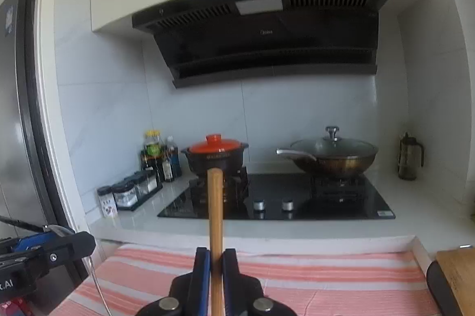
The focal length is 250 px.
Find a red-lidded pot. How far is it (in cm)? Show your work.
Pixel: (224, 154)
Edge pixels: (186, 157), (243, 152)
Apparent size = √((243 - 186)² + (157 - 152)²) = 57 px
Actual size ≈ 20.6 cm
Distance from the camera = focal length × actual size / apparent size = 250 × 20.6 / 57 = 90.4 cm
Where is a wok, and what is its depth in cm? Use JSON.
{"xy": [332, 157], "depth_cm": 66.9}
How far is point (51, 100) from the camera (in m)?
0.643
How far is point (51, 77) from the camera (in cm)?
62.7
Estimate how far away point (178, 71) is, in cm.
101.4
